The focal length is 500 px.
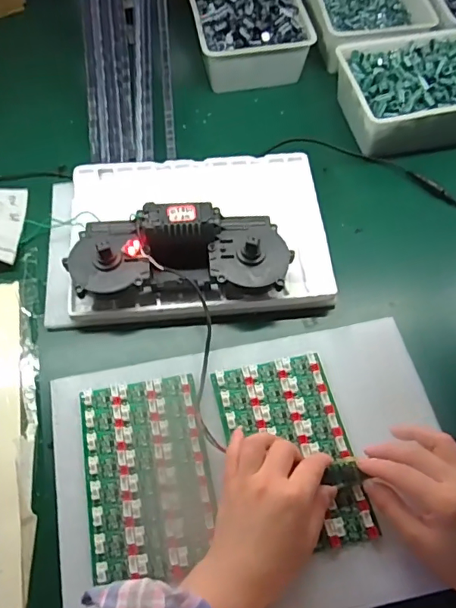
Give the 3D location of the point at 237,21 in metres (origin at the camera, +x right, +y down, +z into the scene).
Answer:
(0.011, -0.359, 0.679)

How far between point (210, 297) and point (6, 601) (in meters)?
0.33

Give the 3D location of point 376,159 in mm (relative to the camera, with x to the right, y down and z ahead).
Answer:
(189, -181, 661)

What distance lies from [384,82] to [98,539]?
599 millimetres

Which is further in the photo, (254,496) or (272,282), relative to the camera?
(272,282)

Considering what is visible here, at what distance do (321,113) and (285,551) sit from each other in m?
0.57

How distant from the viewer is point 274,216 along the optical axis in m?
0.57

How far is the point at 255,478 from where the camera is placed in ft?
1.20

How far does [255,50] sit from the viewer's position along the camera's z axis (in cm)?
67.8

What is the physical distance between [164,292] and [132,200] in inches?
4.74

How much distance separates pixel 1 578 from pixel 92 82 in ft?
1.90

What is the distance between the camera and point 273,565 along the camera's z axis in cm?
33.6

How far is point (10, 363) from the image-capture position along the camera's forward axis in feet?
1.61

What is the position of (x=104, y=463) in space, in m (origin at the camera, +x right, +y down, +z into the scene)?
(-0.110, 0.143, 0.425)

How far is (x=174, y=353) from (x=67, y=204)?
8.98 inches

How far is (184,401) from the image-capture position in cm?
45.4

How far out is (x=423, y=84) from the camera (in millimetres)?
618

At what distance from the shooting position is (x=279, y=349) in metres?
0.50

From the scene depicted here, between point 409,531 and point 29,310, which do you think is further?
point 29,310

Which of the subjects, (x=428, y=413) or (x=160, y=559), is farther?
(x=428, y=413)

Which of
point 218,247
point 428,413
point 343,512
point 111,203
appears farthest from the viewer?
point 111,203

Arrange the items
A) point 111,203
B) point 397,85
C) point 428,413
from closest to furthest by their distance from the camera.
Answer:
point 428,413
point 111,203
point 397,85

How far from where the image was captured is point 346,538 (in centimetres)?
39.7
